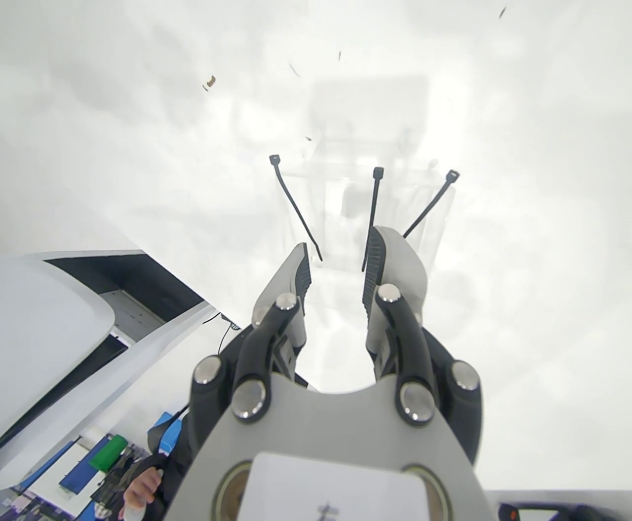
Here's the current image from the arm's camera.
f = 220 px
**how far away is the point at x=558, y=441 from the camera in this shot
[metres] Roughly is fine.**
Approx. 0.21 metres

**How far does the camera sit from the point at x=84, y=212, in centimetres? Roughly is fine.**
Approx. 134 centimetres

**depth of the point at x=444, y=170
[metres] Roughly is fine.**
Approx. 0.13 metres

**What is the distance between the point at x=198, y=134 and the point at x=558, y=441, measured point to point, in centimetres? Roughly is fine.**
Approx. 43 centimetres

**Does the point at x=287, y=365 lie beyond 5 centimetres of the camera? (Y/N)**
Y

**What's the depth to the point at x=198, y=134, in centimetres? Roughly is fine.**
Approx. 17 centimetres

